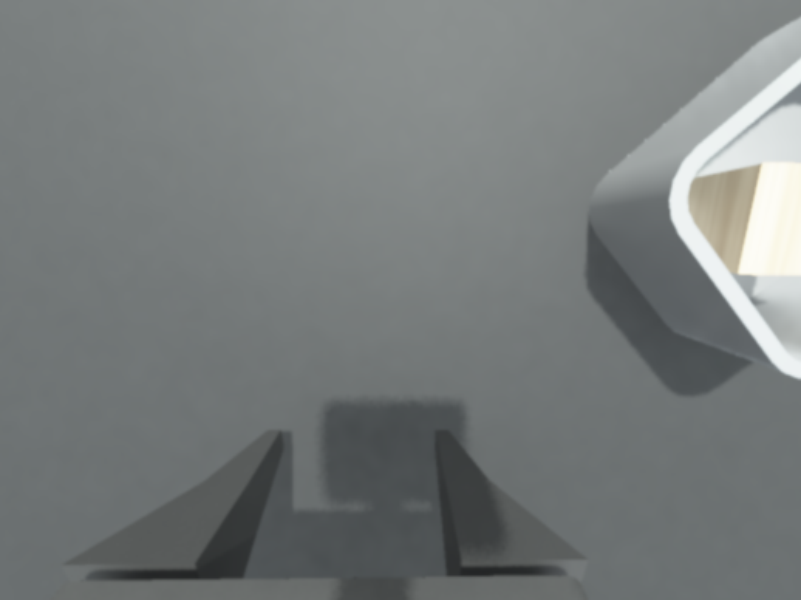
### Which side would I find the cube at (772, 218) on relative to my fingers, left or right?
Hmm, right.

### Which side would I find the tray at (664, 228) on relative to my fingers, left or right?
Hmm, right.

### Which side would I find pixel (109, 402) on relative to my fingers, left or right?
Hmm, left.

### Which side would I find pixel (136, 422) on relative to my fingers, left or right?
Hmm, left.

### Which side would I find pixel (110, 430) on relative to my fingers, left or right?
Hmm, left.

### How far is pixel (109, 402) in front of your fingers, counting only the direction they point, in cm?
1.9 cm forward.

